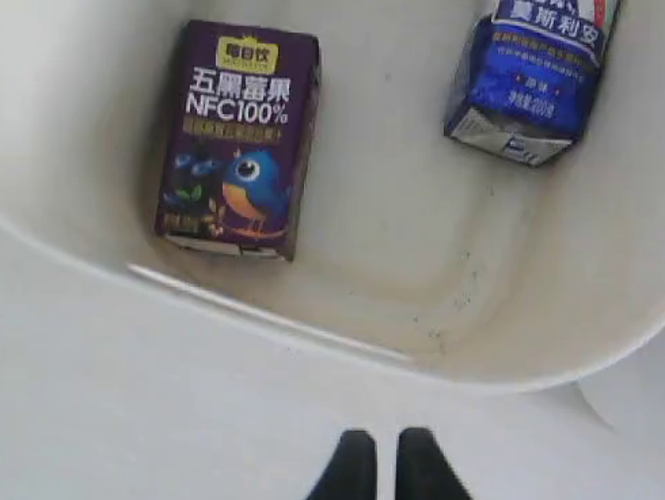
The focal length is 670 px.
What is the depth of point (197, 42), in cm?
24.3
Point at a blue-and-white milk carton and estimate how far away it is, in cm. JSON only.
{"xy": [532, 75], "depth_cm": 24.0}
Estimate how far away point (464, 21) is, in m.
0.289
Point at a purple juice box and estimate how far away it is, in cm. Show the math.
Location: (238, 140)
Opposite edges: (218, 251), (250, 26)
Size in the image = sqrt((250 - 218)**2 + (251 - 26)**2) = 227 px
Real size ~ 8.2 cm
Depth = focal length * real size / size in the image = 670 * 8.2 / 227 = 24.2 cm
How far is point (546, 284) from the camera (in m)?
0.228
